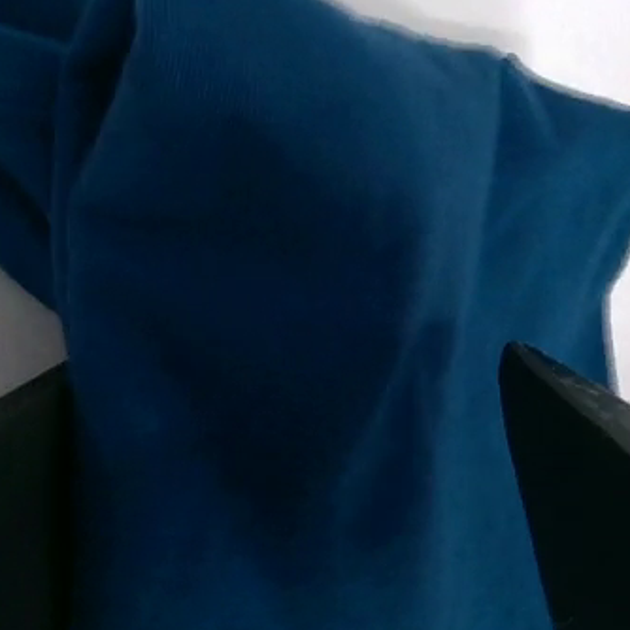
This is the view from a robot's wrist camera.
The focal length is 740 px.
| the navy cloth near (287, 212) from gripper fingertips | 2 inches |
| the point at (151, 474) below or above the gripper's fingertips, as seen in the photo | below |
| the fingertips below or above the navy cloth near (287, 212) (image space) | below |
